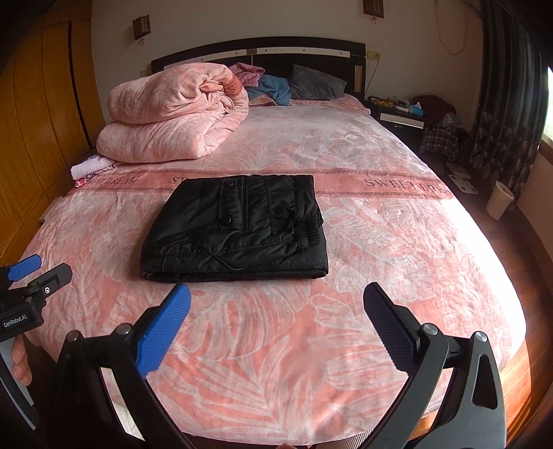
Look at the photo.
> The point at (x=193, y=144) and the point at (x=171, y=186): which is further from the camera?
point at (x=193, y=144)
> What distance separates the point at (x=369, y=378) from the camera in inches?
8.3
> What distance is the point at (x=230, y=169) from the camera at in inches?
25.1
> Would the point at (x=329, y=169) be farther from the viewpoint than the point at (x=348, y=350)?
Yes.
> Need depth of the point at (x=162, y=199) from the camera. (Unit: inches)
20.8
